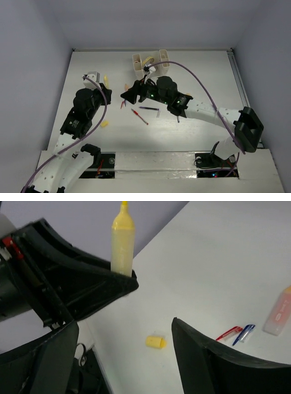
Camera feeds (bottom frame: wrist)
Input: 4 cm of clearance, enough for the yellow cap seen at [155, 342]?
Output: yes
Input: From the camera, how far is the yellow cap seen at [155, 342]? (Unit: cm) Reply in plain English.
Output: Its depth is about 42.8 cm.
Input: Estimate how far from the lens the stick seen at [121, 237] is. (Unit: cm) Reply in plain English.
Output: The depth is 19.0 cm.
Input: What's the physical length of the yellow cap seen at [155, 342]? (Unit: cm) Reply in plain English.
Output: It comes to about 4.5 cm.
